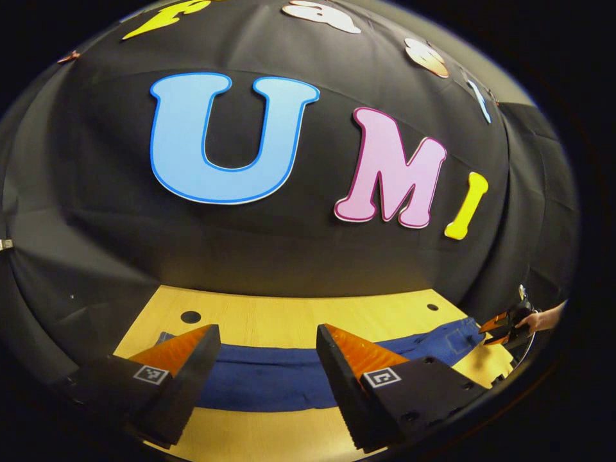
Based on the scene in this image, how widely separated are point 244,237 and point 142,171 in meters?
0.290

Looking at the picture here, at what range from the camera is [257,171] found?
0.372 metres

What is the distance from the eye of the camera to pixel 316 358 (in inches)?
15.23

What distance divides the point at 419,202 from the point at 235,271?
1.830ft

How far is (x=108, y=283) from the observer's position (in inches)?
14.12

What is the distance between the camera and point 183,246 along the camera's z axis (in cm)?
42.7

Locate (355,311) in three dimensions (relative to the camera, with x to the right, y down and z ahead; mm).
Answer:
(164, 292, 609)

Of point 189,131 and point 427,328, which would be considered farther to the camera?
point 427,328

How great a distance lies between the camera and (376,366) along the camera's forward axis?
0.084 meters

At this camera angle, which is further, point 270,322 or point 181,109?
point 270,322

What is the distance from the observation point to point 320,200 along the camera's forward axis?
1.452 ft

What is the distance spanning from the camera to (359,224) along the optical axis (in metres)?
0.502

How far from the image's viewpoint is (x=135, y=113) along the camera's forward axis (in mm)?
239

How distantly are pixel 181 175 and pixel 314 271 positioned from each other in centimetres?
43.1

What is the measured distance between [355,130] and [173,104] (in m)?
0.384

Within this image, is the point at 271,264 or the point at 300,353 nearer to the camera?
the point at 300,353

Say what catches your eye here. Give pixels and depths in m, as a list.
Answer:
- wooden table (273, 314): 0.532 m

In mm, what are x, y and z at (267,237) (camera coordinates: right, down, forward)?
(-91, 16, 461)
